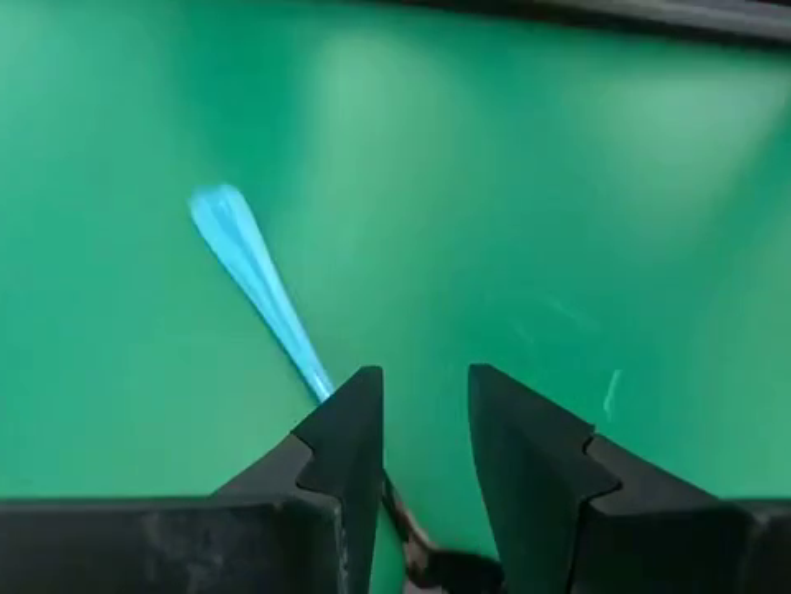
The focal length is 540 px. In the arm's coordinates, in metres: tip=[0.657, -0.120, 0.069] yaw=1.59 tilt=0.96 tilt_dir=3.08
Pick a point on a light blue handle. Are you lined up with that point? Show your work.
Light blue handle: pixel (223, 216)
Going straight down, the gripper lands at: (395, 473)
Error right in the picture ≈ -0.062 m
Error up in the picture ≈ 0.089 m
Picture right, in the arm's axes = (cos(yaw), sin(yaw)) = (cos(1.59), sin(1.59)) = (-0.019, 1.000)
Picture up, in the arm's axes = (-sin(yaw), cos(yaw)) = (-1.000, -0.019)
Move = error right × picture right + error up × picture up = -0.062 × (-0.019, 1.000) + 0.089 × (-1.000, -0.019) = (-0.088, -0.064) m
Goal = tip + move = (0.657, -0.120) + (-0.088, -0.064) = (0.569, -0.184) m
Distance to move = √((-0.088)² + (-0.064)²) = 0.109 m
Lined up (within 0.02 m)? 0.109 ≥ 0.02, so no
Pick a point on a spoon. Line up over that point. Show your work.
Spoon: pixel (458, 563)
Going straight down, the gripper lands at: (395, 473)
Error right in the picture ≈ 0.017 m
Error up in the picture ≈ -0.023 m
Picture right, in the arm's axes = (cos(yaw), sin(yaw)) = (cos(1.59), sin(1.59)) = (-0.019, 1.000)
Picture up, in the arm's axes = (-sin(yaw), cos(yaw)) = (-1.000, -0.019)
Move = error right × picture right + error up × picture up = 0.017 × (-0.019, 1.000) + (-0.023) × (-1.000, -0.019) = (0.023, 0.017) m
Goal = tip + move = (0.657, -0.120) + (0.023, 0.017) = (0.680, -0.103) m
Distance to move = √(0.023² + 0.017²) = 0.029 m
Already lined up (within 0.02 m)? 0.029 ≥ 0.02, so no
